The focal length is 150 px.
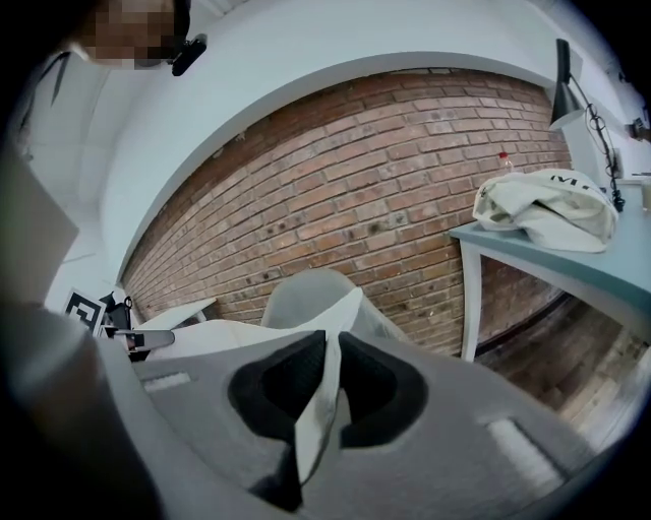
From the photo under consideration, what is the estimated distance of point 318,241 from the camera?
59.2 cm

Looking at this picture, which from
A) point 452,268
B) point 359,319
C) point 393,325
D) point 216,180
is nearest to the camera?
point 393,325

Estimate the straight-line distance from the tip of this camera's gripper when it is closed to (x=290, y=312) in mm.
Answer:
384

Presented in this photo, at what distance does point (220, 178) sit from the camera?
0.607 m

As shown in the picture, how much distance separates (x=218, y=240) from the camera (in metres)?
0.684

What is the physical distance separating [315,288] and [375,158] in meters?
0.497

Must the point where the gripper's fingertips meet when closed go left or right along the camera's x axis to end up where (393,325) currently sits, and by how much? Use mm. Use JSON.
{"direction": "right", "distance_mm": 164}

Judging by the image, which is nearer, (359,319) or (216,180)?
(359,319)

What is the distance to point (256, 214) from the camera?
0.616 metres

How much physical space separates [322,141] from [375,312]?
60.8 cm

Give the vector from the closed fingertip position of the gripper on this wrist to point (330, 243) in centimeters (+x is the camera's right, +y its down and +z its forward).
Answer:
(1.3, -10.3, 48.0)

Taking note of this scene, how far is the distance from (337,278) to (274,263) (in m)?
0.344

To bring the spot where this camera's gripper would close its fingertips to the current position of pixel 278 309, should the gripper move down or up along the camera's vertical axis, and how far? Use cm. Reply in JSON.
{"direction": "down", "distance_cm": 11.4}

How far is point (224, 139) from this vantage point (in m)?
0.491

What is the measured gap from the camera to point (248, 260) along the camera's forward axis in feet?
2.207

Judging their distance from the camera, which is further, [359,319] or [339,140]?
[339,140]

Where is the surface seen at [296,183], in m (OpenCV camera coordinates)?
(-0.124, -0.283, 0.557)

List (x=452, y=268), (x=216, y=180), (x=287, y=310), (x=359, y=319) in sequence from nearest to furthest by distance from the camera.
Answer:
1. (x=359, y=319)
2. (x=287, y=310)
3. (x=452, y=268)
4. (x=216, y=180)

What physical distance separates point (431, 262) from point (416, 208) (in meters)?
0.216

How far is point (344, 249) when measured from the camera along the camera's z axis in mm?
582

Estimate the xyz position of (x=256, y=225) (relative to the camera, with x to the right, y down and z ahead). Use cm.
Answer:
(-31.2, -13.2, 62.6)

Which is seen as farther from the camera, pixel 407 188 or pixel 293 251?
pixel 293 251

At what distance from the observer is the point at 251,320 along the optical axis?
759 millimetres

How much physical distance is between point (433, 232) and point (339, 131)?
519 mm

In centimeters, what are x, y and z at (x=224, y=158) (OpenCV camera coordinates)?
(-50.0, -46.8, 58.1)

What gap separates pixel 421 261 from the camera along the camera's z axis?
538 millimetres

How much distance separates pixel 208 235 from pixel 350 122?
85.2 centimetres
